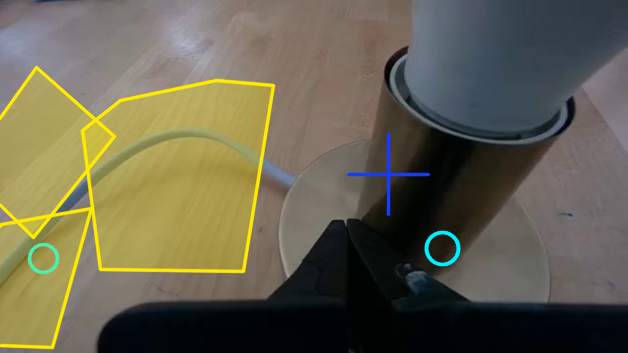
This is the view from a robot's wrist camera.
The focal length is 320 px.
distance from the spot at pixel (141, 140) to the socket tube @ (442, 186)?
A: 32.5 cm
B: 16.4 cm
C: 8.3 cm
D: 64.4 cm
B
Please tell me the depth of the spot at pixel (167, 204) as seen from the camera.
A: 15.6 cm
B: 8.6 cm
A
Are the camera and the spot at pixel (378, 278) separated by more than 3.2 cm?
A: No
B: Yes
B
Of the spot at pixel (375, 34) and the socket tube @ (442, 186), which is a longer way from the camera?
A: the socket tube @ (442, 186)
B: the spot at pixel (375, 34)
B
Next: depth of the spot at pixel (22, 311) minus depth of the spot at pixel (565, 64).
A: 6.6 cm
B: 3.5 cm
A
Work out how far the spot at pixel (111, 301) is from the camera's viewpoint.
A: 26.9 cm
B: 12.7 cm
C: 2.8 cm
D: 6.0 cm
B
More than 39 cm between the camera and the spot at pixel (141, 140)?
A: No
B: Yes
A
